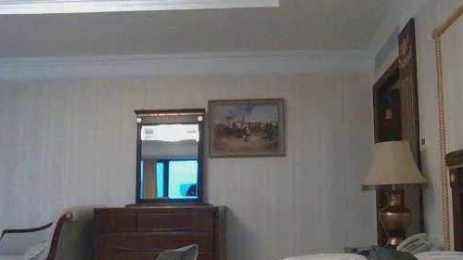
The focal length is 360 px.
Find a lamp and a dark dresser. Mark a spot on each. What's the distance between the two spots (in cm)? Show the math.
Lamp: at (392, 168), depth ~ 233.5 cm
Dark dresser: at (133, 233), depth ~ 327.4 cm
Gap in the image plane ~ 210.6 cm
Depth gap = 327.4 - 233.5 = 93.9 cm
Distance = sqrt(gap in the image plane**2 + depth gap**2) = sqrt(210.6**2 + 93.9**2) = 230.6 cm
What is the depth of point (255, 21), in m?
3.185
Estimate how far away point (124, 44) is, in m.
3.576
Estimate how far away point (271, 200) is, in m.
3.748
